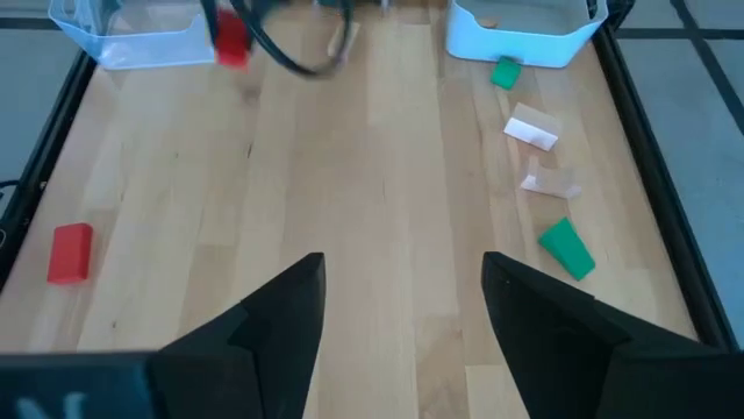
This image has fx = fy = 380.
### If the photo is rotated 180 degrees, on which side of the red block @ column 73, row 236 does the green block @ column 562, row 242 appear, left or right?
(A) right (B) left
B

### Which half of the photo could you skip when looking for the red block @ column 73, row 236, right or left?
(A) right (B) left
A

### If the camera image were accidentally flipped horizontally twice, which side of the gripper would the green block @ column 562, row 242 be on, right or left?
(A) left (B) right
B

